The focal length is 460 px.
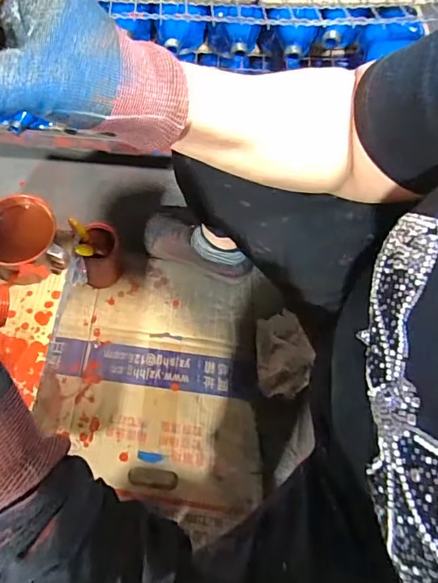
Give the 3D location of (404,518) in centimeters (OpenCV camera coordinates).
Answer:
(7.8, 9.7, 25.2)

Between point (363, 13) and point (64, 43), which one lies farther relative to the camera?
point (363, 13)

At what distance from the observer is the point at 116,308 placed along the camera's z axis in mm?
810

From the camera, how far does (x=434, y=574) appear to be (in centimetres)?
23.0

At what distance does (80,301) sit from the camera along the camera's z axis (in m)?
0.80

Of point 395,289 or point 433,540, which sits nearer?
point 433,540

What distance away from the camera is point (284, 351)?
79.6cm

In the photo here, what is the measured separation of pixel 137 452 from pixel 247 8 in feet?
2.21

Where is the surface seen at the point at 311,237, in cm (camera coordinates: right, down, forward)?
(8.0, -5.9, 45.5)

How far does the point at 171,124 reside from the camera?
245 mm

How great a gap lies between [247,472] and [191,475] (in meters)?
0.08

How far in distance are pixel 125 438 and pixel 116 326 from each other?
17.5cm

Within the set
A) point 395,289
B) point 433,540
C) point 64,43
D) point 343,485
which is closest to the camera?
point 64,43

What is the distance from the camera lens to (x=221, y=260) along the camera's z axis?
79.2 cm

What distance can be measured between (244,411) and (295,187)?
493 mm

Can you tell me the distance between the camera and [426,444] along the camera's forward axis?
24.1 centimetres

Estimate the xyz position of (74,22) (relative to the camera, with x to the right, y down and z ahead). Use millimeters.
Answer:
(-65, -120, 177)

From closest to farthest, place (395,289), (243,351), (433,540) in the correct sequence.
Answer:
(433,540) → (395,289) → (243,351)

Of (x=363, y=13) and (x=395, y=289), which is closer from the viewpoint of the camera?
(x=395, y=289)

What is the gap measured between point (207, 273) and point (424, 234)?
599 millimetres

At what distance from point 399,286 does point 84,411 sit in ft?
1.98

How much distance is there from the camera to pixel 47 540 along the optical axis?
0.681ft

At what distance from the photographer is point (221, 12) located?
60.7cm
